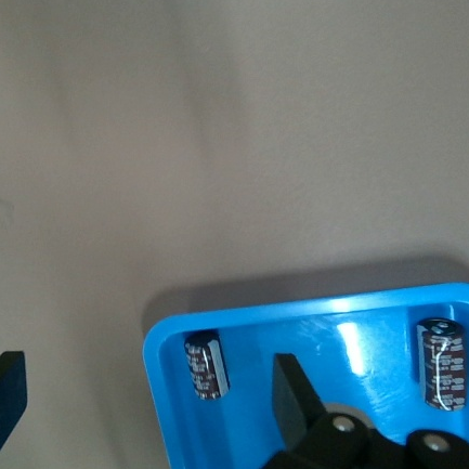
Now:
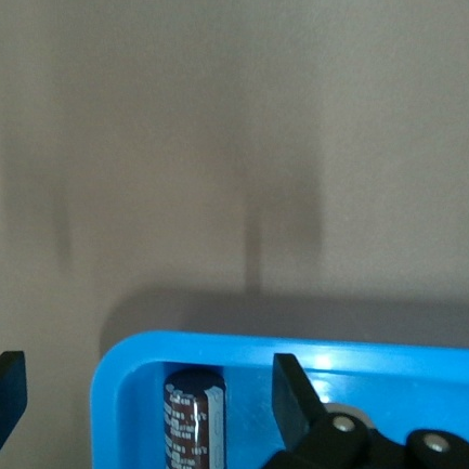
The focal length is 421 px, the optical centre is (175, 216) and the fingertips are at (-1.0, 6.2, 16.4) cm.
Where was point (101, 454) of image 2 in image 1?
[156, 390]
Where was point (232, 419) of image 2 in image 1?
[227, 356]
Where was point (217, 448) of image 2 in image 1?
[220, 374]
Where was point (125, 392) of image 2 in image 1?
[162, 352]
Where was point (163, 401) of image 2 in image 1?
[185, 353]
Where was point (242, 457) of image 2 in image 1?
[239, 377]
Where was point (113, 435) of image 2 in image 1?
[160, 378]
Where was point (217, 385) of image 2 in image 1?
[214, 338]
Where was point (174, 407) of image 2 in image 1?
[192, 356]
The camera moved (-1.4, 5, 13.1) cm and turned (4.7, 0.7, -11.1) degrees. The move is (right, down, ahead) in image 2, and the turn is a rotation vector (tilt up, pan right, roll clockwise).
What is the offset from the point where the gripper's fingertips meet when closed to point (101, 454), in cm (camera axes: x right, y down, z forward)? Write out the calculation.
Same point in image 1: (156, 390)
Lens distortion: small
Without the rotation = (156, 390) rotated by (-4.7, -0.7, 11.1) degrees = (112, 424)
Parallax in y = 424 - 454 = -30 px
Pixels from centre = 424 - 216 = 208 px
Depth = (focal length * move down - pixels from centre * move ahead) / parallax = (421 * 5 - 208 * 13.1) / (-30) = (2105 - 2724.8) / (-30) = -619.8 / (-30) = 20.7 cm
Right of the camera = (x - centre x) * depth / focal length = (101 - 175) * 20.7 / 421 = -3.6 cm
Down from the camera = (y - centre y) * depth / focal length = (454 - 216) * 20.7 / 421 = 11.7 cm
Offset = (right, down, depth) - fingertips = (-3.6, 11.7, 20.7) - (-1.0, 6.2, 16.4) = (-2.6, 5.5, 4.3) cm
Would the fingertips close on that exact spot? no
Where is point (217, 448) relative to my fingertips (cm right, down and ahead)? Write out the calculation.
Same point in image 1: (220, 374)
Lens distortion: small
Without the rotation = (220, 374) rotated by (-4.7, -0.7, 11.1) degrees = (181, 420)
Parallax in x = 181 - 217 = -36 px
Pixels from centre = 181 - 175 = 6 px
Depth = (focal length * move right - pixels from centre * move ahead) / parallax = (421 * (-1.4) - 6 * 13.1) / (-36) = (-589.4 - 78.6) / (-36) = -668 / (-36) = 18.6 cm
Right of the camera = (x - centre x) * depth / focal length = (217 - 175) * 18.6 / 421 = 1.9 cm
Down from the camera = (y - centre y) * depth / focal length = (448 - 216) * 18.6 / 421 = 10.2 cm
Offset = (right, down, depth) - fingertips = (1.9, 10.2, 18.6) - (-1.0, 6.2, 16.4) = (2.9, 4.0, 2.2) cm
Would the fingertips close on that exact spot? no
